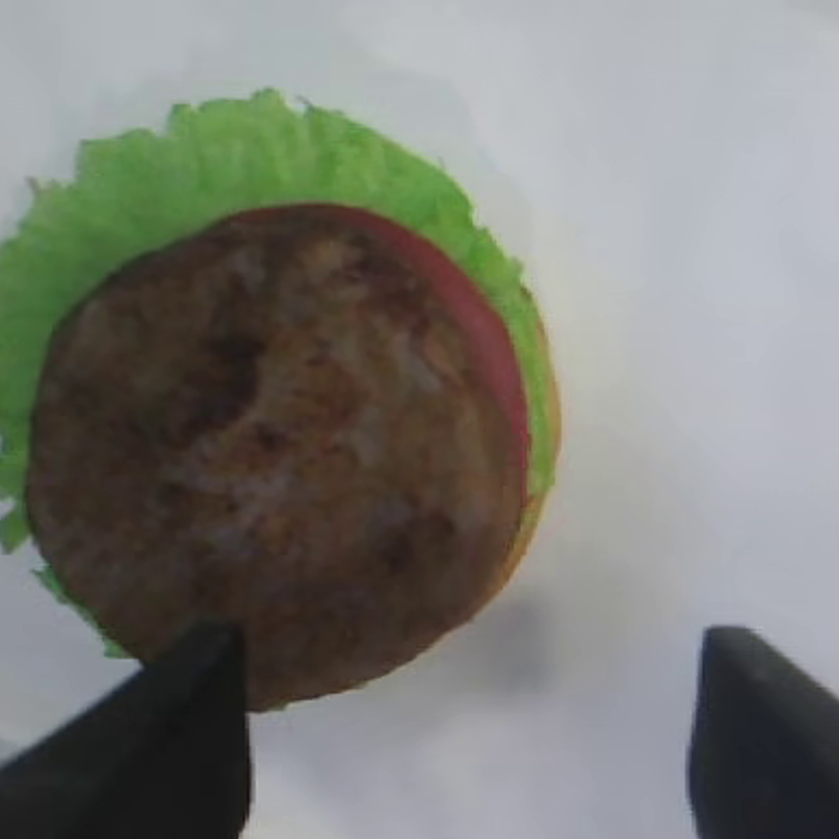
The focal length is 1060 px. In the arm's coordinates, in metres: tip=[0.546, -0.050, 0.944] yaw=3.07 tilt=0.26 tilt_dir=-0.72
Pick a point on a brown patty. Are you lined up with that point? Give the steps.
Brown patty: at (274, 449)
Going straight down, the gripper lands at: (574, 500)
Error right in the image ≈ -0.049 m
Error up in the image ≈ 0.017 m
Image right, in the arm's axes = (cos(yaw), sin(yaw)) = (cos(3.07), sin(3.07)) = (-0.997, 0.072)
Image up, in the arm's axes = (-sin(yaw), cos(yaw)) = (-0.072, -0.997)
Move = error right × image right + error up × image up = -0.049 × (-0.997, 0.072) + 0.017 × (-0.072, -0.997) = (0.048, -0.020) m
New position = tip + move = (0.546, -0.050) + (0.048, -0.020) = (0.594, -0.070) m
Distance to move = √(0.048² + (-0.020)²) = 0.052 m
Lined up (within 0.02 m)? 0.052 ≥ 0.02, so no
